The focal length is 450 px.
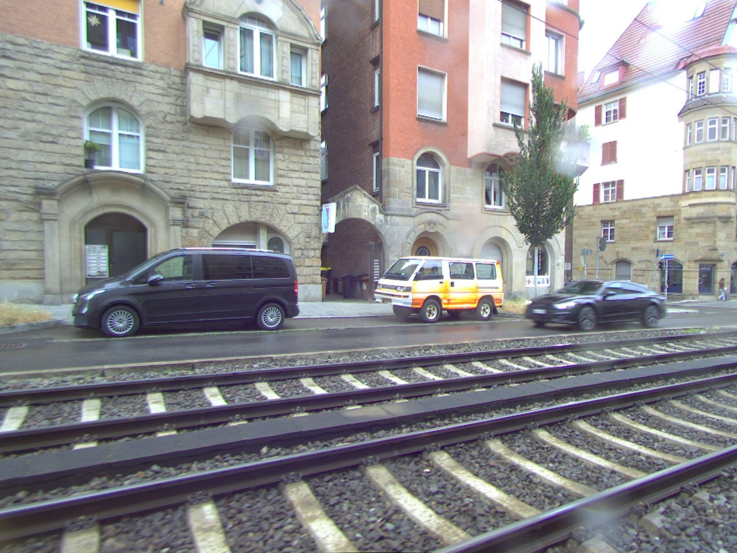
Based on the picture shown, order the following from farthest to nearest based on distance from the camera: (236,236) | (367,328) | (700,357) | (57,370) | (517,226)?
(517,226)
(236,236)
(57,370)
(367,328)
(700,357)

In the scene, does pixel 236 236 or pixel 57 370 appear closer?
pixel 57 370

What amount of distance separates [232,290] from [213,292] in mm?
410

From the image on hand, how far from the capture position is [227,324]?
1137cm

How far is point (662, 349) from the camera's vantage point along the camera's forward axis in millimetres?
10182

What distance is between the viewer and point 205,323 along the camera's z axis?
37.5 feet

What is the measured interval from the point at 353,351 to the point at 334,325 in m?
3.98

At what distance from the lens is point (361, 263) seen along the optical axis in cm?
2026

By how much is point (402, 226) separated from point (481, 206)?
175 inches

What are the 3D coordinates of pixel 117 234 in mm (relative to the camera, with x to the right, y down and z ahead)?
(-7693, -1234, 14149)

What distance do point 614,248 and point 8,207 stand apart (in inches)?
1556

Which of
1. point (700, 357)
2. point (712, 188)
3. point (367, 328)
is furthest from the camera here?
point (712, 188)

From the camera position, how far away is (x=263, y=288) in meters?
11.0

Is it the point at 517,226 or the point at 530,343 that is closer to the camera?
the point at 530,343

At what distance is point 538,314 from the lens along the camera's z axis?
1354 centimetres

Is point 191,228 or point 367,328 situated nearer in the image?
point 367,328

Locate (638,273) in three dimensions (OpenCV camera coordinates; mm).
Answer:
(21757, -258, 35905)

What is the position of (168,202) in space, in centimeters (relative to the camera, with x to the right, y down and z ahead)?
(-610, -219, 1406)

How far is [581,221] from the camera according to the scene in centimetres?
4039

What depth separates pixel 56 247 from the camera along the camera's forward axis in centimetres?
1297

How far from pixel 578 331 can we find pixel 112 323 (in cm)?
1053

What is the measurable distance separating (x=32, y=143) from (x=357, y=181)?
1155cm

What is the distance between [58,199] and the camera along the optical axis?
1296 centimetres
